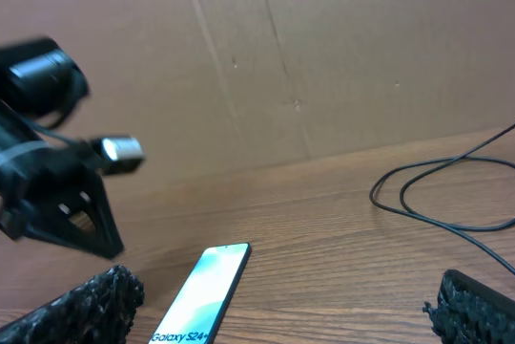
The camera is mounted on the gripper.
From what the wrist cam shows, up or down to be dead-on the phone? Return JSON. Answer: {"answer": "down"}
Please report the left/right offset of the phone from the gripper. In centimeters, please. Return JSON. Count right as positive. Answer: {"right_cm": -10.9}
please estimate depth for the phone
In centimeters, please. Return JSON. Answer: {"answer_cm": 33.1}
